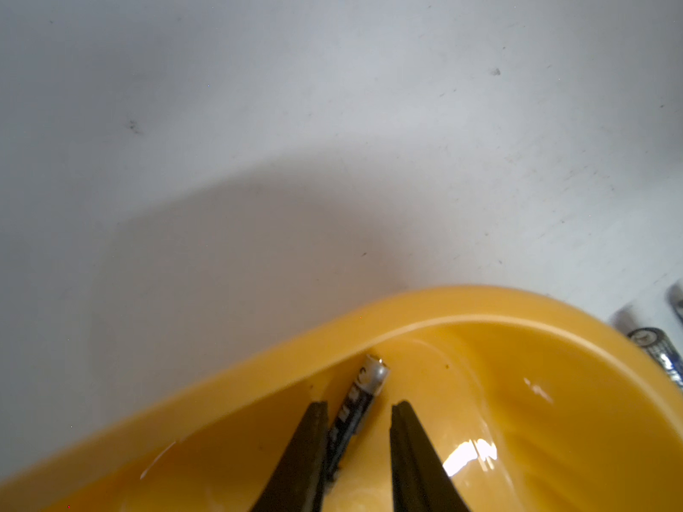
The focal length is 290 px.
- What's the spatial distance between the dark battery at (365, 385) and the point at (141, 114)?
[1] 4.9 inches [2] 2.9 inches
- 1
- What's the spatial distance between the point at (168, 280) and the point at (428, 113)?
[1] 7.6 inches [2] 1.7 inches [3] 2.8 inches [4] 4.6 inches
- 4
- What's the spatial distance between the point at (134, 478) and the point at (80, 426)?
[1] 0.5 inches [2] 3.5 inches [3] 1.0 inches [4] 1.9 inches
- 3
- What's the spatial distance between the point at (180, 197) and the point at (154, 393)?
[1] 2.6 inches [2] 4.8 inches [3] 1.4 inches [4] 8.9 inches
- 1
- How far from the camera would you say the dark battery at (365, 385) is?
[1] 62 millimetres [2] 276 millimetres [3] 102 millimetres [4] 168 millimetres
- 3
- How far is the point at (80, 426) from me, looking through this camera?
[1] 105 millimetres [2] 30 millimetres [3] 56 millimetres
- 1
